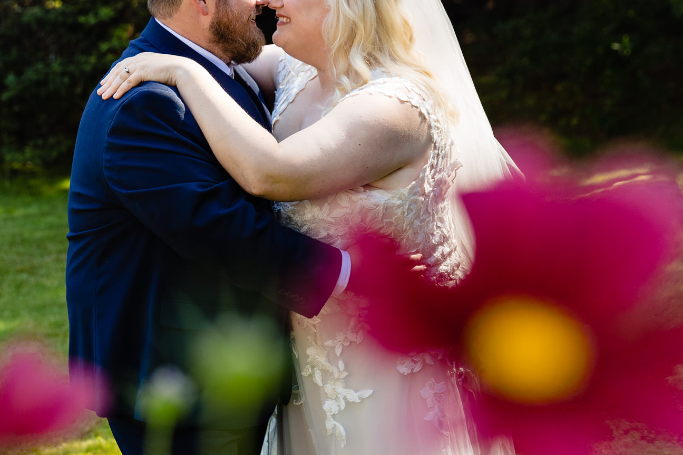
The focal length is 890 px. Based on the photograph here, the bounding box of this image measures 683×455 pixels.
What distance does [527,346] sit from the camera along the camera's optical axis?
2491 millimetres

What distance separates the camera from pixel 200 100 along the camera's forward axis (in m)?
2.17

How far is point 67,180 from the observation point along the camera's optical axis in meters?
11.1

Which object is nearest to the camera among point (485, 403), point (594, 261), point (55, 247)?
point (594, 261)

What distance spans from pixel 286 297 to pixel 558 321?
0.75 meters

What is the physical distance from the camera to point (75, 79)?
10.3 meters

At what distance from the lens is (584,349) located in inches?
98.7

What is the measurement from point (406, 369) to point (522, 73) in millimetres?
8595

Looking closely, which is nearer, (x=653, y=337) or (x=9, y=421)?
(x=653, y=337)

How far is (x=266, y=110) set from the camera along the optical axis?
8.73ft

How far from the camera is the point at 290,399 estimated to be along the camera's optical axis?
8.74 feet

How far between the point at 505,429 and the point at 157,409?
1154mm

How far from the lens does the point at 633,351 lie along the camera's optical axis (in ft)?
8.27

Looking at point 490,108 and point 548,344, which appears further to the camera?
point 490,108

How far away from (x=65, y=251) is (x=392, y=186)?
6.56 metres

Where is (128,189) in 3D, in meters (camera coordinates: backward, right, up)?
(-2.10, -0.51, 0.09)

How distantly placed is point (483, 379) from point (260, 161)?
105 centimetres

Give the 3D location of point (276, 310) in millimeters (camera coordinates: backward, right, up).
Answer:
(-2440, -180, -230)

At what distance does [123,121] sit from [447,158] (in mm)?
906

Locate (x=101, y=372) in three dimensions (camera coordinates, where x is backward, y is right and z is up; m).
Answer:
(-2.30, -0.63, -0.38)

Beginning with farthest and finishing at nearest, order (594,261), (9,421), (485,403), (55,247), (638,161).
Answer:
(638,161)
(55,247)
(9,421)
(485,403)
(594,261)

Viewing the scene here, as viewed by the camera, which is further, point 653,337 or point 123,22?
point 123,22

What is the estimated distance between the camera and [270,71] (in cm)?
301
